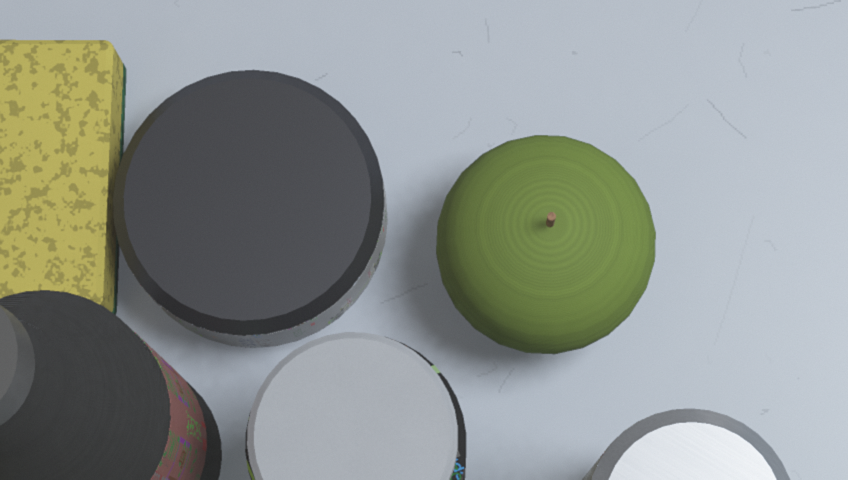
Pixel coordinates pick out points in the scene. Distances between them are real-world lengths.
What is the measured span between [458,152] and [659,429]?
6.99 inches

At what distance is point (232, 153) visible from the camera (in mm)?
615

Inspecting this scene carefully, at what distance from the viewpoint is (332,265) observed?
60.7 centimetres

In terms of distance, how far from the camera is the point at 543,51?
65.6 cm

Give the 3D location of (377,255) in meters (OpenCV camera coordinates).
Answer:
(-0.015, 0.005, 0.625)

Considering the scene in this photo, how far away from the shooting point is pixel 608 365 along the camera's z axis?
63.5cm

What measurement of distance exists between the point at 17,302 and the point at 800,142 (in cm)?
28.1

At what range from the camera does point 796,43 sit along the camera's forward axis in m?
0.66

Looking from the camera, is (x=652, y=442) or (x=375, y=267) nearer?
(x=652, y=442)

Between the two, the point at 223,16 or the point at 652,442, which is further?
the point at 223,16

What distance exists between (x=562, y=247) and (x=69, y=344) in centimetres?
17.1

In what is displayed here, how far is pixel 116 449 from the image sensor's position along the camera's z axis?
18.92 inches

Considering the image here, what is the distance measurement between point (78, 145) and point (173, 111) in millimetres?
33

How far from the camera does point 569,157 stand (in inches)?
23.27

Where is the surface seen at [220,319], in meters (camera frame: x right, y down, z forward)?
(-0.062, 0.024, 0.605)

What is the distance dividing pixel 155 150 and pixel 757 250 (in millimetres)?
197

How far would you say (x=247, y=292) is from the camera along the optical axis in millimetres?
606

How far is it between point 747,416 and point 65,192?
0.23 meters

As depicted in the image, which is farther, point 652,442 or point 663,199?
point 663,199

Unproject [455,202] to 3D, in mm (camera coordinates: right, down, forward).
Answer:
(10, -11, 598)

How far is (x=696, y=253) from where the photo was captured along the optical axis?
25.26 inches
